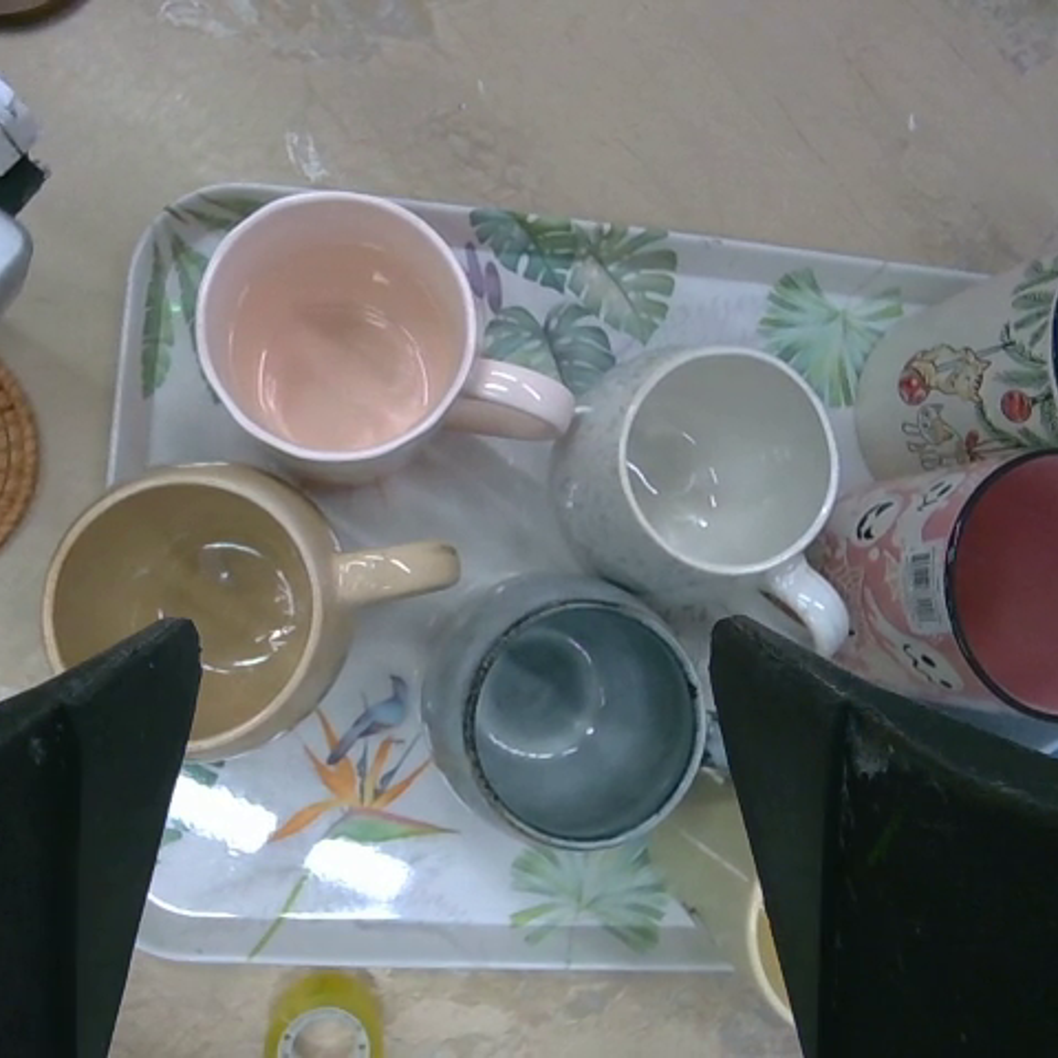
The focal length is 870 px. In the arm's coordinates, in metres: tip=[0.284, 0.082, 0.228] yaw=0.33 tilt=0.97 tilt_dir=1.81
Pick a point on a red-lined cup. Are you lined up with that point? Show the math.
Red-lined cup: at (1052, 583)
Spot straight below the gripper: (391, 616)
Gap right in the image ≈ 0.239 m
Gap up in the image ≈ 0.011 m
Image right, in the arm's axes = (cos(yaw), sin(yaw)) = (cos(0.33), sin(0.33)) = (0.946, 0.324)
Image up, in the arm's axes = (-sin(yaw), cos(yaw)) = (-0.324, 0.946)
Move = gap right × image right + gap up × image up = 0.239 × (0.946, 0.324) + 0.011 × (-0.324, 0.946) = (0.223, 0.088) m
New position = tip + move = (0.284, 0.082) + (0.223, 0.088) = (0.507, 0.170) m
Distance to move = √(0.223² + 0.088²) = 0.240 m
Lined up (within 0.02 m)? 0.240 ≥ 0.02, so no
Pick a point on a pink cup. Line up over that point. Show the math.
Pink cup: at (340, 331)
Spot straight below the gripper: (391, 616)
Gap right in the image ≈ -0.021 m
Gap up in the image ≈ 0.115 m
Image right, in the arm's axes = (cos(yaw), sin(yaw)) = (cos(0.33), sin(0.33)) = (0.946, 0.324)
Image up, in the arm's axes = (-sin(yaw), cos(yaw)) = (-0.324, 0.946)
Move = gap right × image right + gap up × image up = -0.021 × (0.946, 0.324) + 0.115 × (-0.324, 0.946) = (-0.057, 0.102) m
New position = tip + move = (0.284, 0.082) + (-0.057, 0.102) = (0.227, 0.184) m
Distance to move = √((-0.057)² + 0.102²) = 0.117 m
Lined up already (within 0.02 m)? 0.117 ≥ 0.02, so no
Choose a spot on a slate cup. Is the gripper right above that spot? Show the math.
Slate cup: at (589, 715)
Spot straight below the gripper: (391, 616)
Gap right in the image ≈ 0.080 m
Gap up in the image ≈ -0.041 m
Image right, in the arm's axes = (cos(yaw), sin(yaw)) = (cos(0.33), sin(0.33)) = (0.946, 0.324)
Image up, in the arm's axes = (-sin(yaw), cos(yaw)) = (-0.324, 0.946)
Move = gap right × image right + gap up × image up = 0.080 × (0.946, 0.324) + (-0.041) × (-0.324, 0.946) = (0.089, -0.013) m
New position = tip + move = (0.284, 0.082) + (0.089, -0.013) = (0.373, 0.069) m
Distance to move = √(0.089² + (-0.013)²) = 0.090 m
Lined up (within 0.02 m)? 0.090 ≥ 0.02, so no
